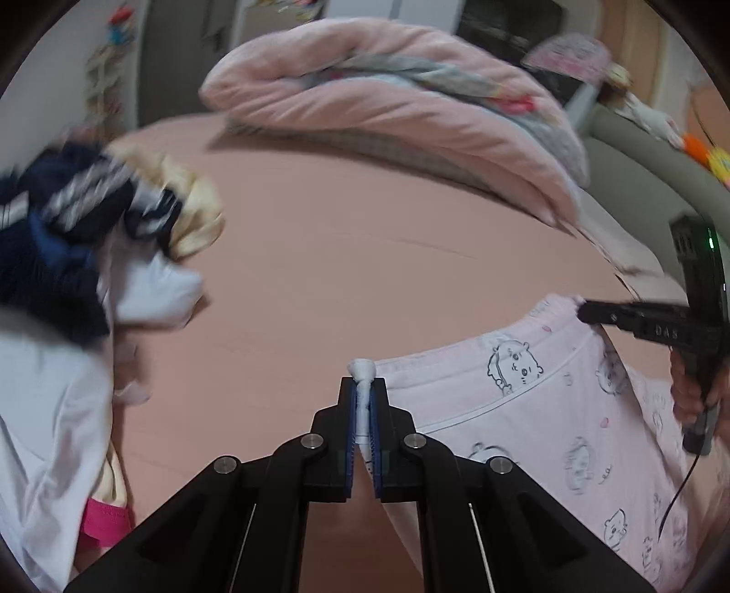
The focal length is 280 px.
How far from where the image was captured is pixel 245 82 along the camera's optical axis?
34.7 centimetres

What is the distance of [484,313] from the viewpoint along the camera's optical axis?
25.9cm

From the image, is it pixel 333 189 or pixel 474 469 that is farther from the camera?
pixel 333 189

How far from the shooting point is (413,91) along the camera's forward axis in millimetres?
399

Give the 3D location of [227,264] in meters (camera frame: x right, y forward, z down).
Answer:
(-0.124, 0.234, -0.040)

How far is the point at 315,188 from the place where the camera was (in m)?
0.37

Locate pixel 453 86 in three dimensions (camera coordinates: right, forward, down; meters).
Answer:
(0.180, 0.404, -0.438)

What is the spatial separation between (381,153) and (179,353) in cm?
53.3

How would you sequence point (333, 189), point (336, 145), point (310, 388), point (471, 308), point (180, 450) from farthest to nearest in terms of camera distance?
point (336, 145), point (333, 189), point (471, 308), point (310, 388), point (180, 450)

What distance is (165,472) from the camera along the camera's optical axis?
0.11 meters

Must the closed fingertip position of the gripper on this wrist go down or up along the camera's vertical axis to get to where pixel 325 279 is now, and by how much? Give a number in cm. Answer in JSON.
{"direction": "up", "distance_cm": 6.0}

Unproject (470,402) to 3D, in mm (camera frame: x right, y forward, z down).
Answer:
(67, 159, 59)

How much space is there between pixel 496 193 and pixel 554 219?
18.3 centimetres

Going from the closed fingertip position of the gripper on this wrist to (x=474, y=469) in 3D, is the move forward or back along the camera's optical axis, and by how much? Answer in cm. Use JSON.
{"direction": "back", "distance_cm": 6.6}

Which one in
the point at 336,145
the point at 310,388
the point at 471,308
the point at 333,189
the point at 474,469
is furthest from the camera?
the point at 336,145

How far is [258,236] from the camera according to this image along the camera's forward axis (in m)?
0.27

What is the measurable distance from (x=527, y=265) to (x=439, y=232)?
5.70 inches

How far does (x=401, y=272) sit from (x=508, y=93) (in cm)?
52.1

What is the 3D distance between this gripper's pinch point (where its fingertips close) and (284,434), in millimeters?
63

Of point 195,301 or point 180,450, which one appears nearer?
point 180,450

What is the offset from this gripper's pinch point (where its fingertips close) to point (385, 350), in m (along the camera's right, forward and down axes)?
(0.017, 0.076, -0.003)

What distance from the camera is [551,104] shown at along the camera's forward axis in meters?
0.42

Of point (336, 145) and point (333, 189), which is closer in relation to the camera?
point (333, 189)

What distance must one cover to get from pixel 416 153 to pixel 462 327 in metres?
0.44

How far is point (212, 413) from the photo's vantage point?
0.15m

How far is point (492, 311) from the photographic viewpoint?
26.3 cm

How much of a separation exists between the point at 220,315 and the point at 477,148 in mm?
540
